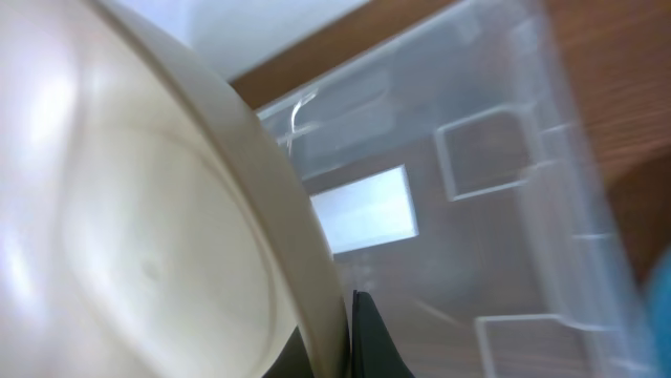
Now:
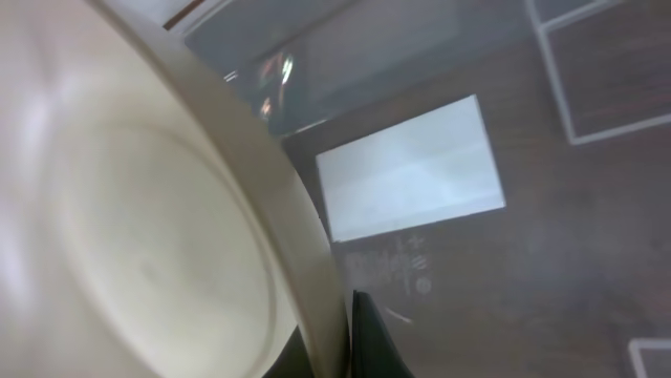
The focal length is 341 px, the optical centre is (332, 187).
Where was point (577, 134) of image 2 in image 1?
[456, 194]
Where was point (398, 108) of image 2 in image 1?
[359, 170]
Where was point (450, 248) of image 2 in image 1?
[385, 261]
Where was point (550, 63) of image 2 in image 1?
[443, 150]
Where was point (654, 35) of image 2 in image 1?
[491, 140]
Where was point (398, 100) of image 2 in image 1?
[359, 165]
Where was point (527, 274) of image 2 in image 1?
[428, 278]
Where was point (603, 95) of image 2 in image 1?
[468, 171]
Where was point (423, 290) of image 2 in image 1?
[369, 289]
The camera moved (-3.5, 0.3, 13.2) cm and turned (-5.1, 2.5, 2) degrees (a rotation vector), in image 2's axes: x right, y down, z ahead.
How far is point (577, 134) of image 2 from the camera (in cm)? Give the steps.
Match in image 1: (456, 194)
Lens distortion: small
Without the rotation = (456, 194) rotated by (5.1, -2.5, -2) degrees = (439, 160)
Parallax in x = 439 - 577 = -138 px
Pixels from centre = 439 - 332 = 107 px
Depth = (focal length * move right - pixels from centre * move ahead) / parallax = (341 * (-3.5) - 107 * 13.2) / (-138) = (-1193.5 - 1412.4) / (-138) = -2605.9 / (-138) = 18.9 cm
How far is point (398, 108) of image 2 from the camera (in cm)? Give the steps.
Match in image 1: (359, 170)
Lens distortion: small
Without the rotation = (359, 170) rotated by (5.1, -2.5, -2) degrees = (343, 139)
Parallax in x = 343 - 398 = -55 px
Pixels from centre = 343 - 332 = 11 px
Depth = (focal length * move right - pixels from centre * move ahead) / parallax = (341 * (-3.5) - 11 * 13.2) / (-55) = (-1193.5 - 145.2) / (-55) = -1338.7 / (-55) = 24.3 cm
